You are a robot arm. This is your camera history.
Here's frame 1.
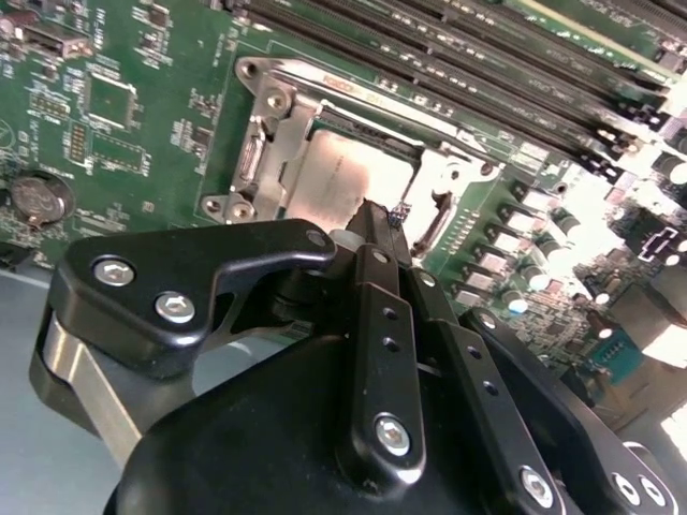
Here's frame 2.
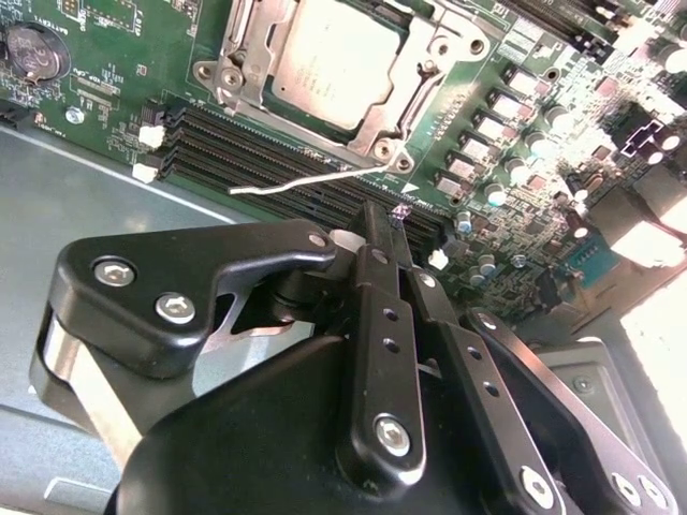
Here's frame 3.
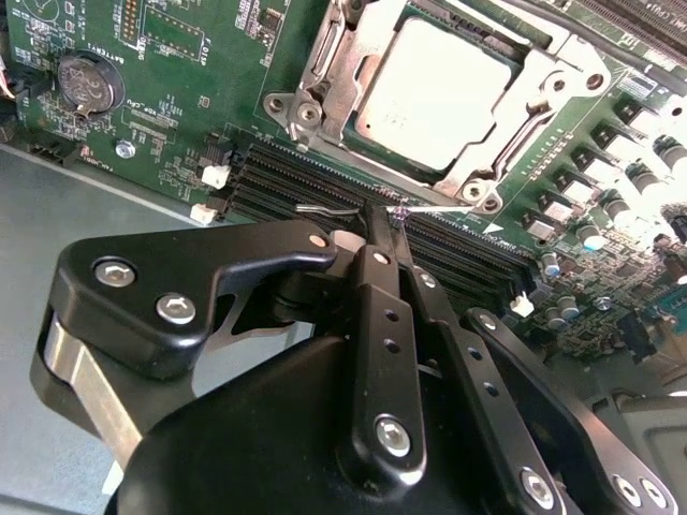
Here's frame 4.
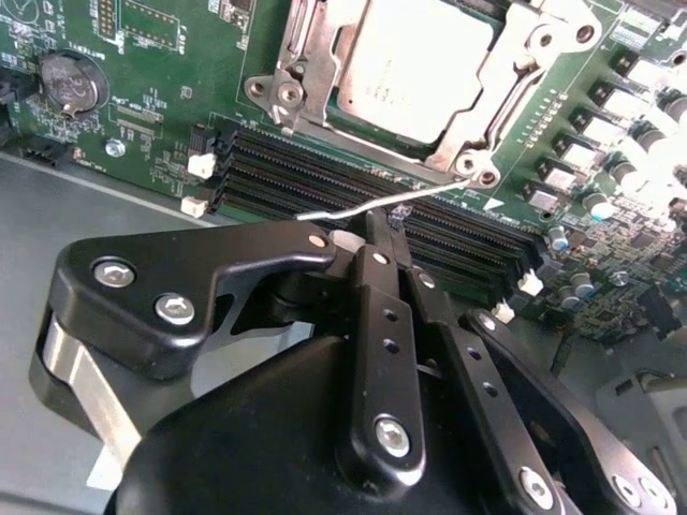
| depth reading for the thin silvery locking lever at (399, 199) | 17.2 centimeters |
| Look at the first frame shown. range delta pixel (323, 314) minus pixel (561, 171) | -5.2 centimeters |
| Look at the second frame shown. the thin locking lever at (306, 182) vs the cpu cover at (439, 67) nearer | The cpu cover |
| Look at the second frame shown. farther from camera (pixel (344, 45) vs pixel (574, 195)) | Pixel (574, 195) |
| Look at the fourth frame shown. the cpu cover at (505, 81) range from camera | 13.7 centimeters |
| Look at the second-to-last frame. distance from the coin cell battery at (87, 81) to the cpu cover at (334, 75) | 9.1 centimeters |
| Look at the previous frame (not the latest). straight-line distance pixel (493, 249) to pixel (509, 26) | 9.2 centimeters |
